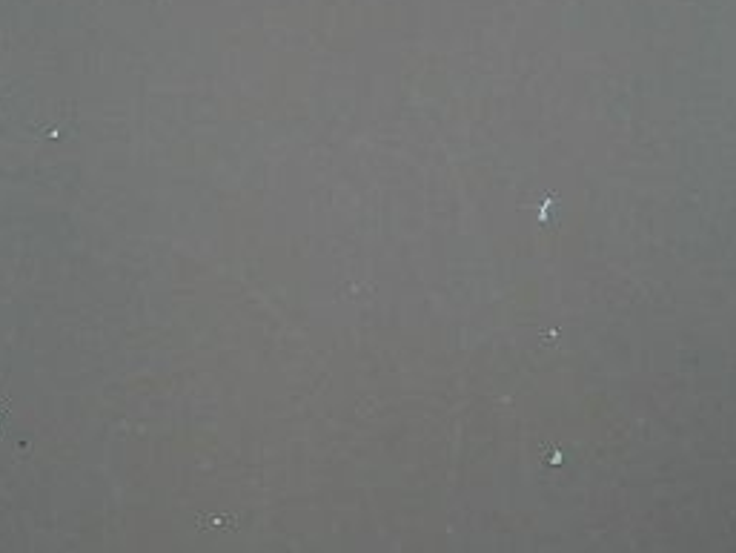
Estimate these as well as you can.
Point column 634, row 522 appears at a camera distance of 0.352 m.
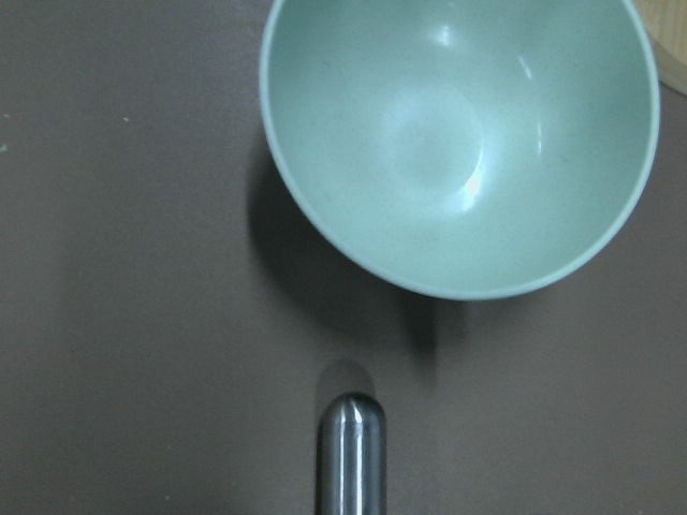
Point column 236, row 475 appears at a camera distance of 0.197 m.
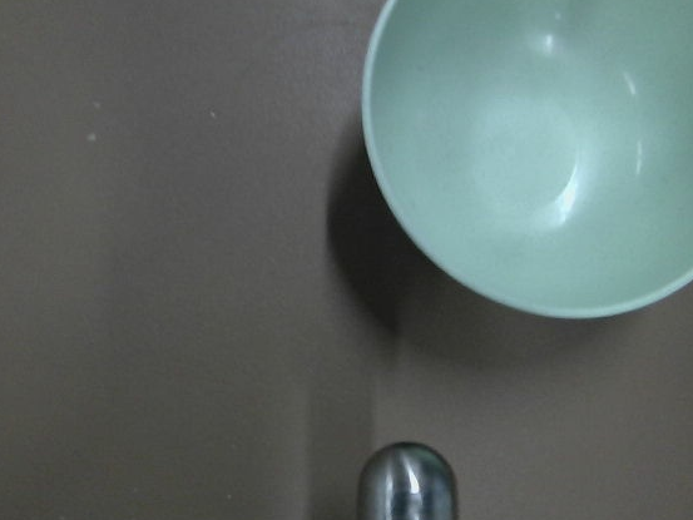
Point column 530, row 430 appears at a camera distance of 0.232 m.
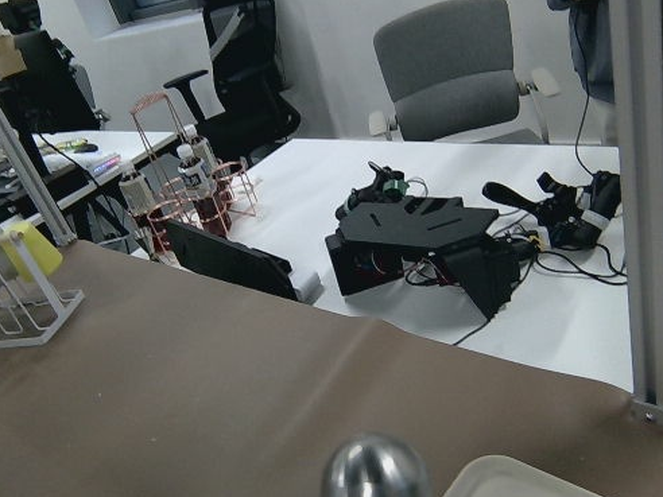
Point column 446, row 59 appears at a camera distance of 2.112 m.
